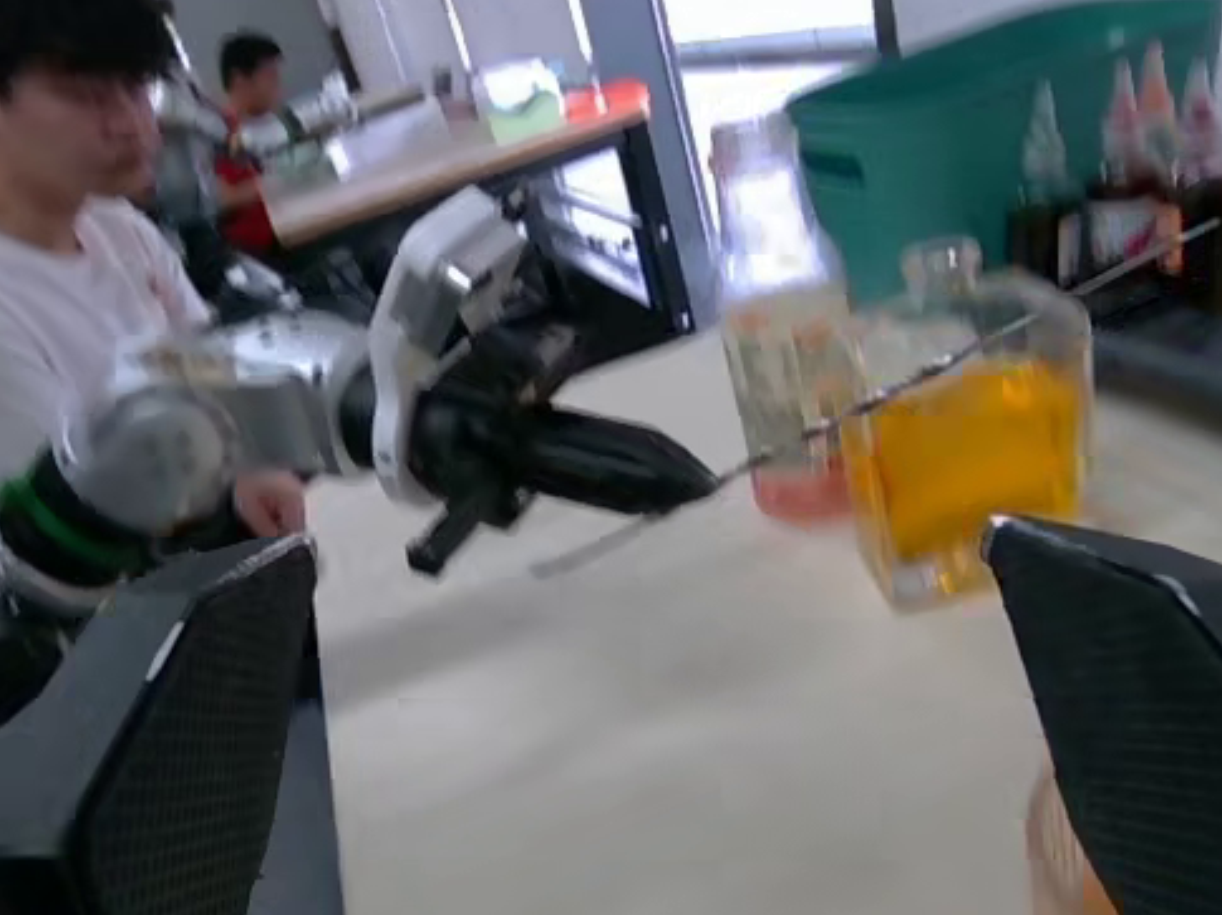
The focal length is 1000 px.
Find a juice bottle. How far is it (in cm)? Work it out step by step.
Pixel: (787, 308)
Endpoints: (771, 117), (800, 522)
Size in pixels = sqrt((800 - 771)^2 + (522 - 117)^2) = 406 px
Real size ≈ 19.0 cm
Distance from the camera = focal length * real size / size in pixels = 1000 * 19.0 / 406 = 46.8 cm
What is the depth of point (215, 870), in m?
0.074
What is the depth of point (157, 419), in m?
0.385
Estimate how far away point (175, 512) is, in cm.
39.9
